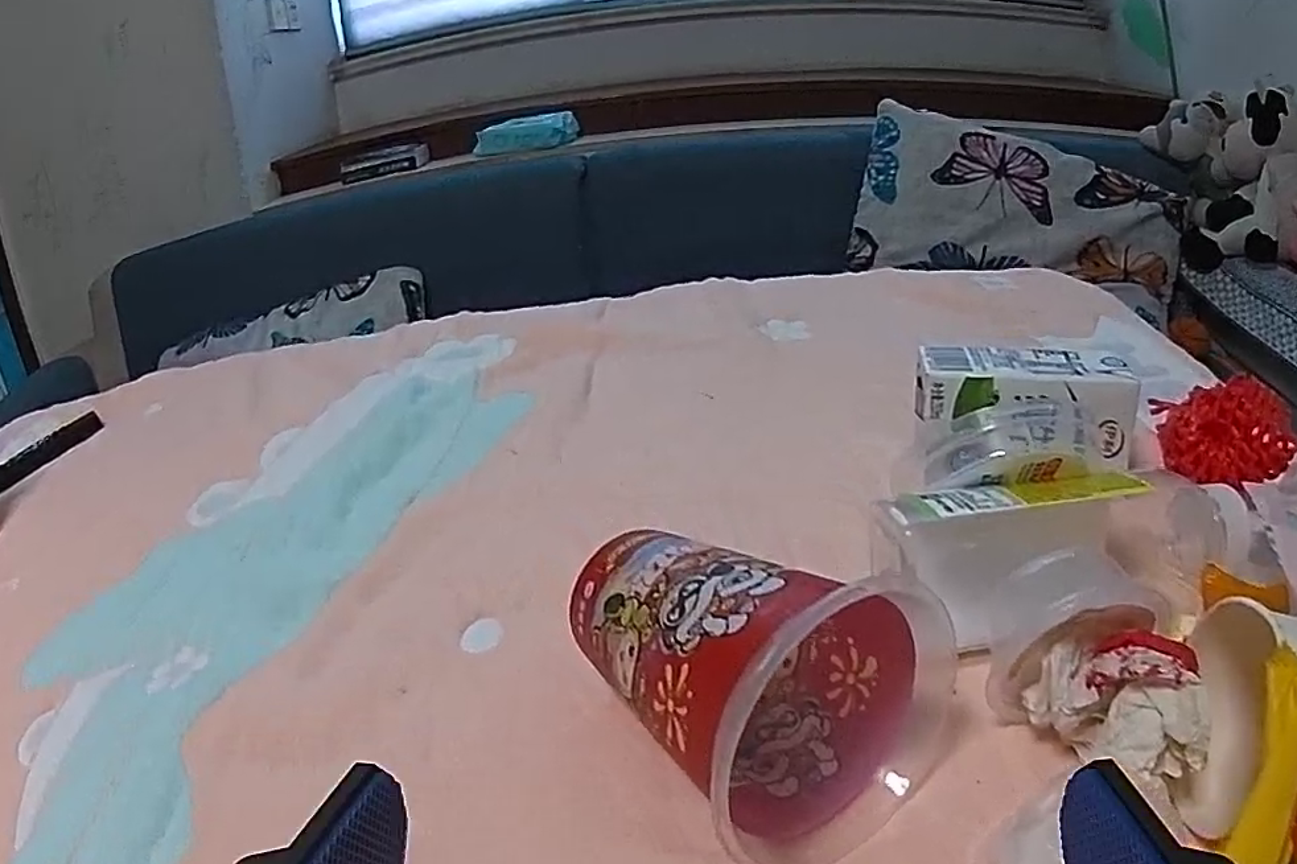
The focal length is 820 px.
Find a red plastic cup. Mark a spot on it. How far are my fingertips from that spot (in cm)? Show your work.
Where the fingertips would meet: pixel (724, 754), depth: about 13.1 cm
Red plastic cup: pixel (798, 695), depth: about 27.9 cm
Forward = object depth - fingertip depth = 27.9 - 13.1 = 14.8 cm
Right of the fingertips: about 2.6 cm
Down from the fingertips: about 1.8 cm
Distance = sqrt(forward^2 + right^2 + down^2) = sqrt(14.8^2 + 2.6^2 + 1.8^2) = 15.1 cm
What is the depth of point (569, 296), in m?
1.382
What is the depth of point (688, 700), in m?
0.212
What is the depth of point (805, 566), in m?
0.353
